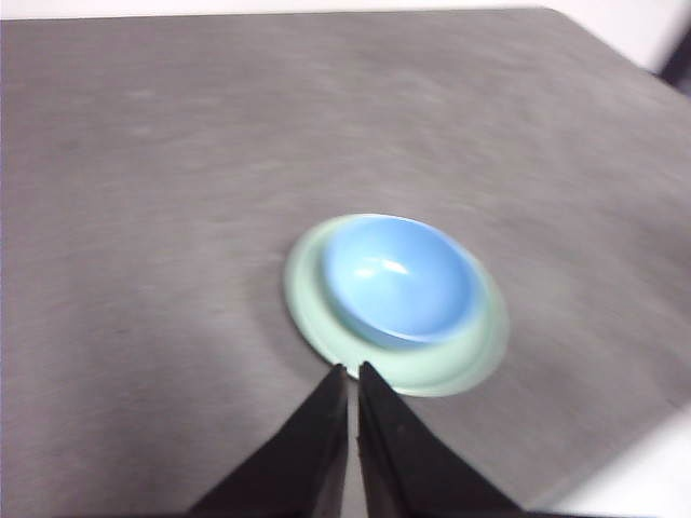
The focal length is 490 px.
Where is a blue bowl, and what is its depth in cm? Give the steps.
Pixel: (396, 280)
Opposite edges: (324, 281), (478, 281)
Apparent span = 478 - 324 = 154 px
Actual span ≈ 14.4 cm
Distance from the camera = focal length × actual span / apparent span = 490 × 14.4 / 154 = 45.8 cm
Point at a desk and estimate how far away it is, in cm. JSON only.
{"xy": [141, 215], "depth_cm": 47.9}
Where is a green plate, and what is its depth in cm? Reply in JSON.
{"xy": [314, 314], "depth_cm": 44.4}
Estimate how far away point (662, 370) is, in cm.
49.1
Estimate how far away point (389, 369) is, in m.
0.425
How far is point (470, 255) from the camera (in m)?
0.539
